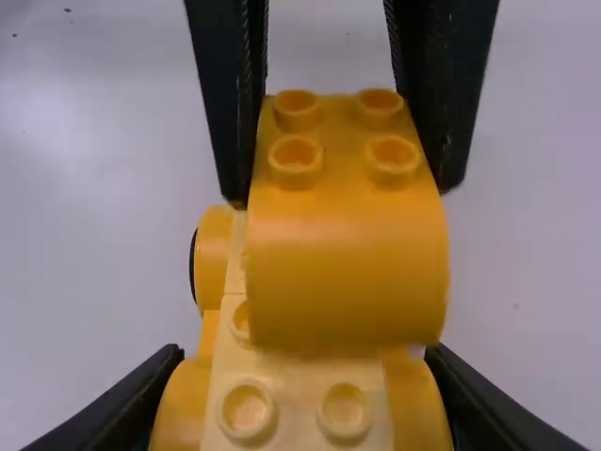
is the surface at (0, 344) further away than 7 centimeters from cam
yes

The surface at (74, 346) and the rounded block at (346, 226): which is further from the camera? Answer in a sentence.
Between the rounded block at (346, 226) and the surface at (74, 346), the one that lies farther from the camera is the surface at (74, 346).

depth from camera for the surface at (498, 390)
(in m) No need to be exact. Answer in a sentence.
Measured from the camera, the surface at (498, 390) is 0.07 meters away.

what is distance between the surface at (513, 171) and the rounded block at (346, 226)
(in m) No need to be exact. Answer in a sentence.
The 3D distance between the surface at (513, 171) and the rounded block at (346, 226) comes to 0.13 meters.

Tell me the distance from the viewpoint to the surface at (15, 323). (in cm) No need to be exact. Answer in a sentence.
The surface at (15, 323) appears at a camera distance of 12 centimeters.

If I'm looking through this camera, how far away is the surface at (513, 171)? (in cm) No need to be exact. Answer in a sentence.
In camera coordinates, the surface at (513, 171) has a depth of 15 centimeters.

